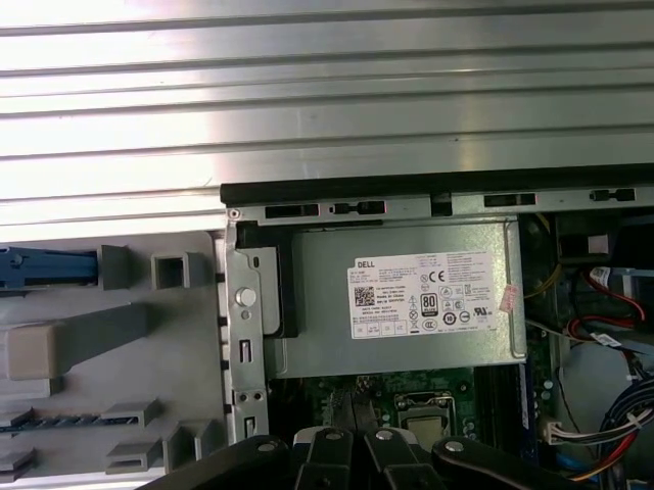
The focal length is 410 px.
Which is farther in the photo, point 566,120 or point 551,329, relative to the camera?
point 566,120

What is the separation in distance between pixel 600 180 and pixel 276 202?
16.7cm

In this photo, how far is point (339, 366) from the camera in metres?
0.211

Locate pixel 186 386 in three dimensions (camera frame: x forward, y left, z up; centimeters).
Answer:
(36.0, 12.6, -12.2)

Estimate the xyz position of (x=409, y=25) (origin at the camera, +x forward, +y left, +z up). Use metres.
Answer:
(0.378, -0.077, 0.212)

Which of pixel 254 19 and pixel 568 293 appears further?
pixel 254 19

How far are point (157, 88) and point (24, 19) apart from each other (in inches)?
5.46

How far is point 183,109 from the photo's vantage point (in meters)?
0.372

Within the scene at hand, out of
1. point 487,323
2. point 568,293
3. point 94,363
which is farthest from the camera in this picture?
point 94,363

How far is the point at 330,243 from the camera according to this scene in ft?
0.697

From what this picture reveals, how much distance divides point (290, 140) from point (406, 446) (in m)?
0.313

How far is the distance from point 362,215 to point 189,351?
23.7 centimetres

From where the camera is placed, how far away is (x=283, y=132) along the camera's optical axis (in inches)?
14.70

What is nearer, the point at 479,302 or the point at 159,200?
the point at 479,302

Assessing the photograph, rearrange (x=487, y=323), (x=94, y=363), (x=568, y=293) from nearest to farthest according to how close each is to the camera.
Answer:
(x=487, y=323), (x=568, y=293), (x=94, y=363)

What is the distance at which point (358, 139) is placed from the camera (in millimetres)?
375

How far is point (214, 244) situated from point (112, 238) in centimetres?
9.2

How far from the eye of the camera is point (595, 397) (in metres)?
0.361

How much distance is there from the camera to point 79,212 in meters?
0.368

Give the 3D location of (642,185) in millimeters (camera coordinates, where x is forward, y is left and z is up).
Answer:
(207, -164, 33)

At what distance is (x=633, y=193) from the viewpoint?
0.681 feet

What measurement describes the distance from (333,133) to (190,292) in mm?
195

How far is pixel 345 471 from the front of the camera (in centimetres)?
8.9
